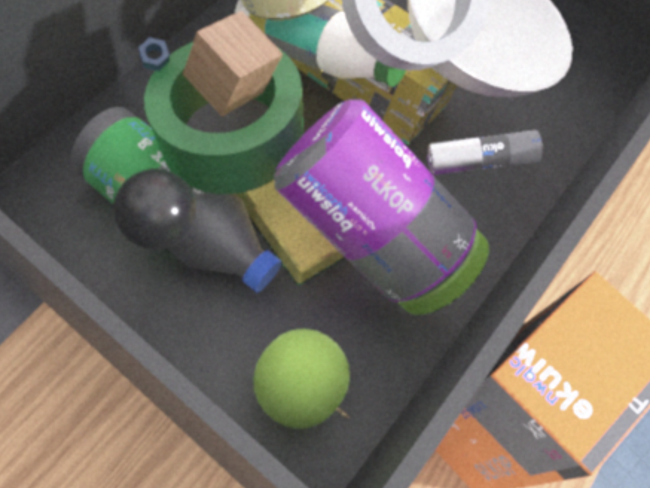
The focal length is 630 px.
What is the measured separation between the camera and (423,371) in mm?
501

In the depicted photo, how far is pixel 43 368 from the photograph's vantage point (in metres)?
0.46

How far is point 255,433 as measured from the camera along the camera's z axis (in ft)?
1.52

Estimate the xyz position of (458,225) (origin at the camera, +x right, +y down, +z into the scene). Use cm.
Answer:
(8.7, -1.2, 42.4)

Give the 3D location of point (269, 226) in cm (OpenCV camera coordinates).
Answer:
(-4.4, -1.4, 50.0)

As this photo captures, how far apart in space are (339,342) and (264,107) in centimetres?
23.2

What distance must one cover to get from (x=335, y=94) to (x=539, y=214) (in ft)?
0.69

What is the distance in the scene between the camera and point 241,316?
499 mm

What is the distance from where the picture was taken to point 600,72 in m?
0.66

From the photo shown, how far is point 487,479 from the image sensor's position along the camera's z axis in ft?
1.43

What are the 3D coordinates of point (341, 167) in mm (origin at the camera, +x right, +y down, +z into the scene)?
(10, -47, 390)

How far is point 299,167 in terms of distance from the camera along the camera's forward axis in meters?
0.40

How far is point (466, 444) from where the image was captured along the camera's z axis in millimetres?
424

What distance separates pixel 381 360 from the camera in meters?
0.50
